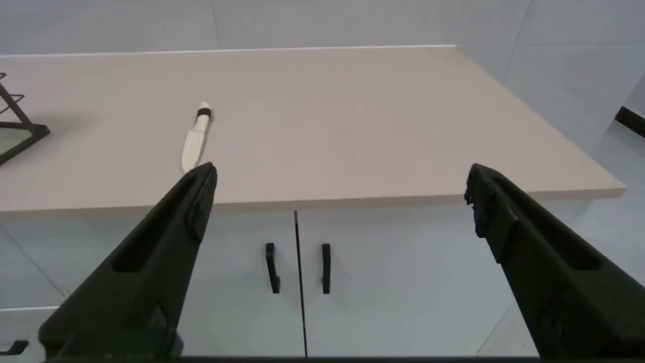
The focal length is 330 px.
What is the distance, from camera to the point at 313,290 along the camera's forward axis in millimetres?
544

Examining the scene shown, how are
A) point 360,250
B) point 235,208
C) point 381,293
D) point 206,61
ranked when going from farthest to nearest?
point 206,61
point 381,293
point 360,250
point 235,208

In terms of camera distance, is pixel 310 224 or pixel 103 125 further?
pixel 103 125

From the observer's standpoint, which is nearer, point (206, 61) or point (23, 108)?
point (23, 108)

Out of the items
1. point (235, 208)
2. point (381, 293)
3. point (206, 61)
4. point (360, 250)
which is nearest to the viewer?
point (235, 208)

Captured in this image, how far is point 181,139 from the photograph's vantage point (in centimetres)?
50.0

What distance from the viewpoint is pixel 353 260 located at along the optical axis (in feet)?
1.603

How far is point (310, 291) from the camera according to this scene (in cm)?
54.7

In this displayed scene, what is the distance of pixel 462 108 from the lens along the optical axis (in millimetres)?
570

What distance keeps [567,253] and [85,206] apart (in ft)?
1.537

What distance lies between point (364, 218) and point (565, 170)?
286 mm

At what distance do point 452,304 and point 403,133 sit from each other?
1.095 feet

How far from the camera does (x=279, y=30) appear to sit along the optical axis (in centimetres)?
81.5

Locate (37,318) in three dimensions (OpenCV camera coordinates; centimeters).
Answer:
(-50.8, 24.4, 58.4)

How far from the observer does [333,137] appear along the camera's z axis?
1.640ft

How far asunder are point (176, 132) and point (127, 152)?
3.01 inches

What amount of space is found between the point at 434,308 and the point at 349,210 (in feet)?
1.093

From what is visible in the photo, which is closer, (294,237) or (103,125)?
(294,237)

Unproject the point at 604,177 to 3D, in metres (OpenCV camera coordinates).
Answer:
(0.378, -0.006, 0.428)

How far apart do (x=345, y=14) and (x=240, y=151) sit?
521mm

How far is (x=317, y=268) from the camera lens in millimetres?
499

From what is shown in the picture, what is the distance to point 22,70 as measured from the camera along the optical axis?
0.726m

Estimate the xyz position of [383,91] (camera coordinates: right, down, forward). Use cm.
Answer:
(12.0, -17.3, 61.9)
